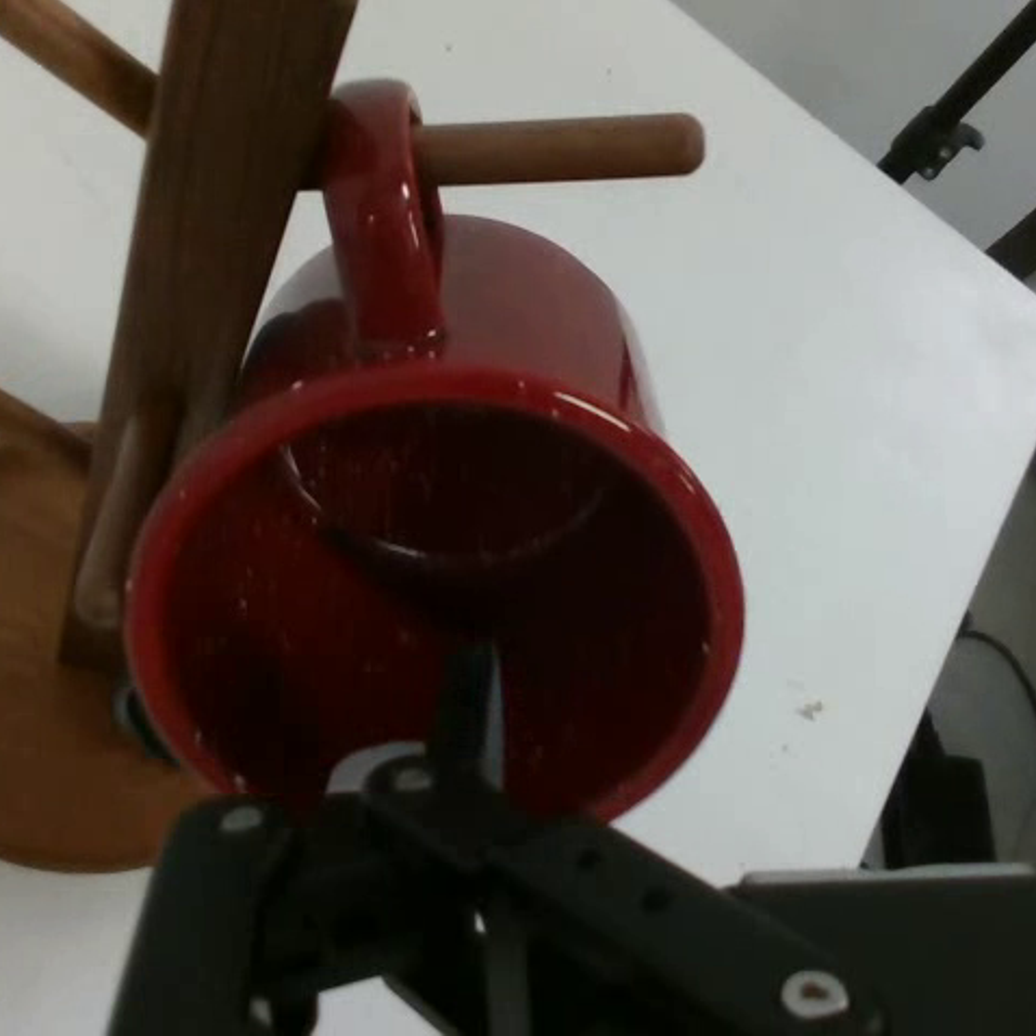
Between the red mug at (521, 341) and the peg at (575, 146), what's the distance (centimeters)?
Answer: 3.1
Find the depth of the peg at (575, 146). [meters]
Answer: 0.196
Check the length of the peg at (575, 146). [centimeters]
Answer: 4.3
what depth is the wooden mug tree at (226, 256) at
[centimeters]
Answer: 21.6
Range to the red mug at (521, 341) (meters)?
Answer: 0.205
